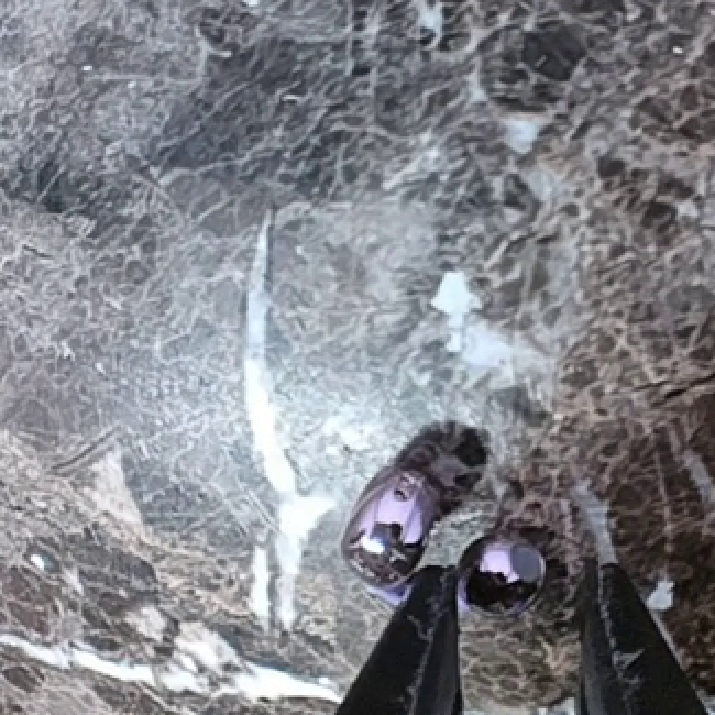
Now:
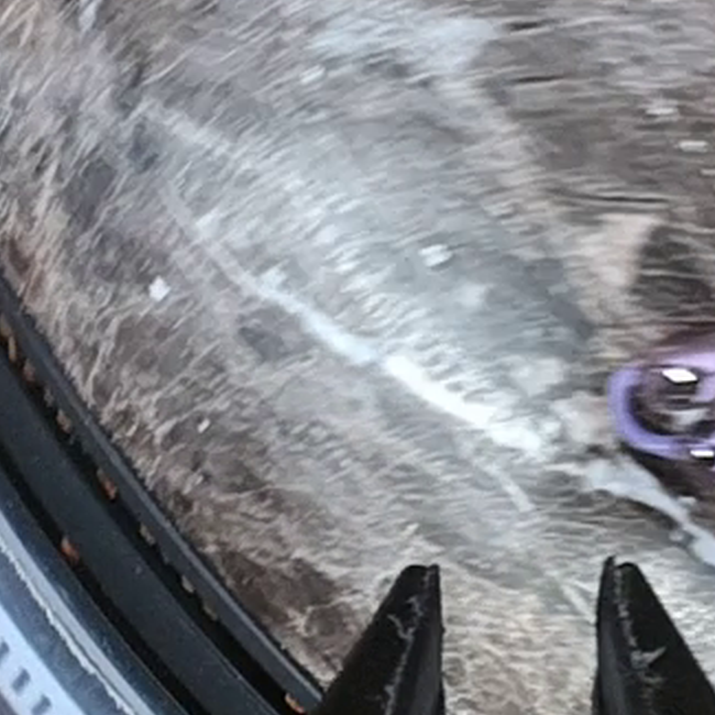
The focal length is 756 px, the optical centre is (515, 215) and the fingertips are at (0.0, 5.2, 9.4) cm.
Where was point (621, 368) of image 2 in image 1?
[191, 590]
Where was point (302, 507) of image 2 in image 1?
out of view
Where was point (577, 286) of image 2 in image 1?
[119, 536]
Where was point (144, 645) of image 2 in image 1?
out of view
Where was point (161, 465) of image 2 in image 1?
out of view
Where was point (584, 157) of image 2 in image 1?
[53, 427]
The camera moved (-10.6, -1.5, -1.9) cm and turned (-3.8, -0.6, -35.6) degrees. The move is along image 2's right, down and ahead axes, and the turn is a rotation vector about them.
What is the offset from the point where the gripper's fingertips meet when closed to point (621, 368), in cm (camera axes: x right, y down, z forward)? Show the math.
Same point in image 1: (191, 590)
Lens distortion: too large to triangulate
Depth by eye: about 14.2 cm
Right of the camera = (x - centre x) * depth / focal length = (621 - 515) * 14.2 / 756 = 2.0 cm
Down from the camera = (y - centre y) * depth / focal length = (368 - 215) * 14.2 / 756 = 2.9 cm
From the fingertips = (right, down, depth) - fingertips = (2.0, 2.9, 14.2) - (0.0, 5.2, 9.4) = (2.0, -2.3, 4.8) cm
Between the fingers? no
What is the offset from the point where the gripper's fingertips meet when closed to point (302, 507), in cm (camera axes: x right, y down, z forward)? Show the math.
Same point in image 1: out of view, so can't triangulate
Depth by eye: about 15.7 cm
Right of the camera: about -4.8 cm
Down from the camera: about 6.6 cm
From the fingertips = (right, down, depth) - fingertips = (-4.8, 6.6, 15.7) - (0.0, 5.2, 9.4) = (-4.8, 1.4, 6.3) cm
Between the fingers? no
